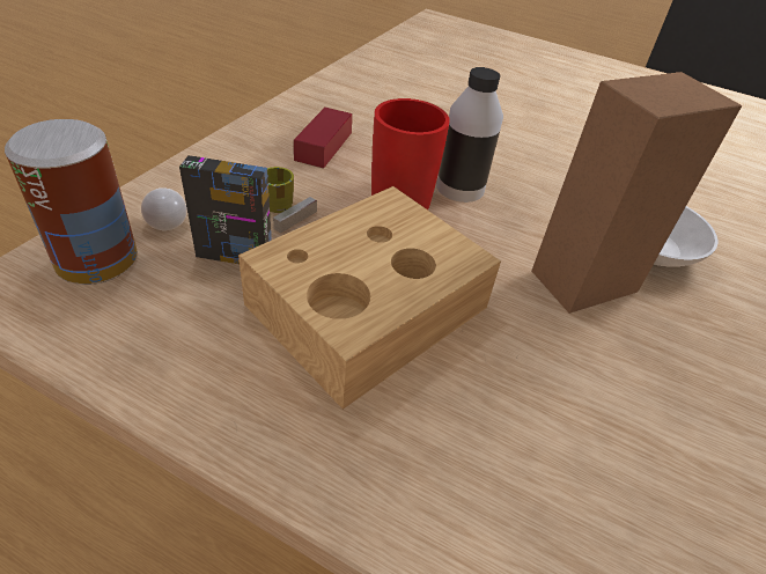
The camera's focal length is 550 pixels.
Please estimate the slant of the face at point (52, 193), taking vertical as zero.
0°
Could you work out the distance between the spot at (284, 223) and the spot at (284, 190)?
3.5 cm
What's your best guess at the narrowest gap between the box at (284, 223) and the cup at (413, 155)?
6.1 cm
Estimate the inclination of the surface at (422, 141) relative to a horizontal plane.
89°
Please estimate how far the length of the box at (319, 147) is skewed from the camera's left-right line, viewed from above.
72°
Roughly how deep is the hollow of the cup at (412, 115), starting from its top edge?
9.2 cm
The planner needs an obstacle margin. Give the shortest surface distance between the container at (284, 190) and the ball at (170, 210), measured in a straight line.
7.2 cm
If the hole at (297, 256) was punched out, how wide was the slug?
1.7 cm
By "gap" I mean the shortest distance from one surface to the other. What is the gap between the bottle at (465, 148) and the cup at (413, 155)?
1.2 cm
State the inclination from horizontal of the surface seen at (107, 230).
90°
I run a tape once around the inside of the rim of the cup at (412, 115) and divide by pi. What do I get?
6.5 cm
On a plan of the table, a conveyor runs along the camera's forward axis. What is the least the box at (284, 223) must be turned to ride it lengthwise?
34°
